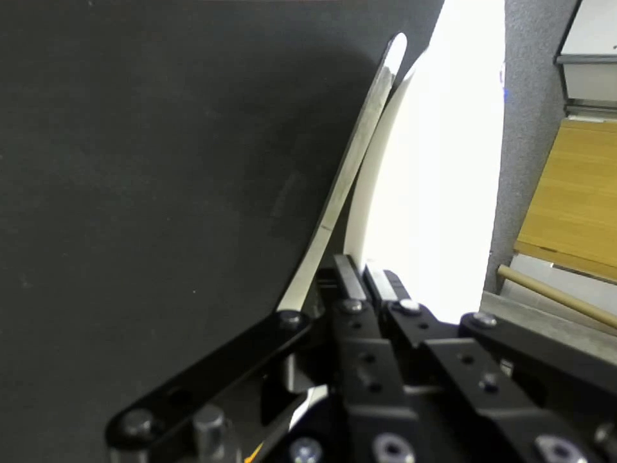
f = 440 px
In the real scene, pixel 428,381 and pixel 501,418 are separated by 24 mm, point to point.
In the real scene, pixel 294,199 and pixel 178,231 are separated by 68 mm, point to point.
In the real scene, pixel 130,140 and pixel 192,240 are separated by 48 mm, point to point.
